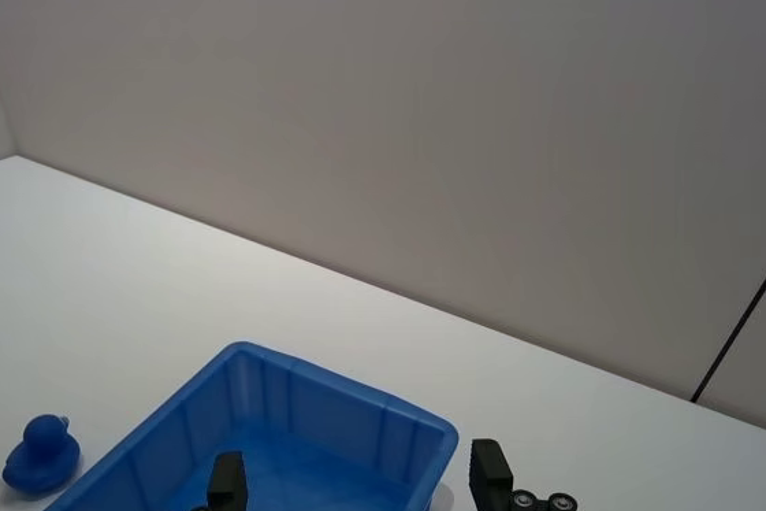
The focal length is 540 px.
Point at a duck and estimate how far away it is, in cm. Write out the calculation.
Location: (38, 454)
Edges: (23, 495), (67, 420)
Apparent size = √((67 - 23)² + (495 - 420)²) = 87 px
Actual size ≈ 5.6 cm
Distance from the camera = focal length · actual size / apparent size = 540 · 5.6 / 87 = 34.8 cm
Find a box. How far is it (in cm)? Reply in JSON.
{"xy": [319, 407], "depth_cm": 38.8}
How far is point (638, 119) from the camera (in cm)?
38.8
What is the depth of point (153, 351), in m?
0.501
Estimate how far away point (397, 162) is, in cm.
51.1
